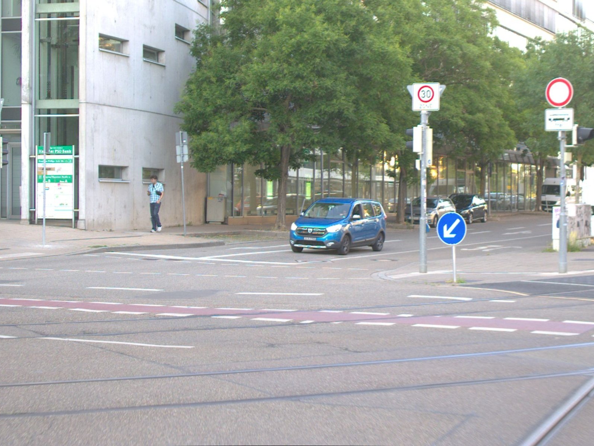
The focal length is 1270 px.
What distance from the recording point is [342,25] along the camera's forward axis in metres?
43.8

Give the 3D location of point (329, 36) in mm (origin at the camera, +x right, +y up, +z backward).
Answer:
(1077, 6119, -41995)

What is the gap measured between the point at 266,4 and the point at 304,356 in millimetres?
33438

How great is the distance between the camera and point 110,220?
1652 inches

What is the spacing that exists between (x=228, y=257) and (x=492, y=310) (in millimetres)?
18917

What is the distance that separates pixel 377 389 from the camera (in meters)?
10.9

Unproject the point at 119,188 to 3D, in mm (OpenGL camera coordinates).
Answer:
(-5945, 1150, -42484)

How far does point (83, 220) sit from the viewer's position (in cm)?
4163

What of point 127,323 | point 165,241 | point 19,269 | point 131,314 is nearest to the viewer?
point 127,323

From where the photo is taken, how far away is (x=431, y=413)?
9.68 metres

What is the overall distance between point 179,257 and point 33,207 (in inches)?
285

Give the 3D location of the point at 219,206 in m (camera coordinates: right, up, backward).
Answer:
(-3.21, 0.70, -52.92)

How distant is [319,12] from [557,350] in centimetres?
3043

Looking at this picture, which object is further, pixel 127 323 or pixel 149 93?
pixel 149 93

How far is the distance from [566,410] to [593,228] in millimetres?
31907

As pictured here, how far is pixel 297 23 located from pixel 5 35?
424 inches

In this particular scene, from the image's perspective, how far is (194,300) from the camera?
2137cm

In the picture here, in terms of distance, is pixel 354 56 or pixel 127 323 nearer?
pixel 127 323

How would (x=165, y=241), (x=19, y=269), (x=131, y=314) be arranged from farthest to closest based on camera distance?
(x=165, y=241) > (x=19, y=269) > (x=131, y=314)

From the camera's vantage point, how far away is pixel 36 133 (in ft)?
137

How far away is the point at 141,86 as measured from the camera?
43808mm

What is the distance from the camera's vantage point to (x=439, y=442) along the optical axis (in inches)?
334

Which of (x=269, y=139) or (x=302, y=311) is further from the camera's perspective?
(x=269, y=139)
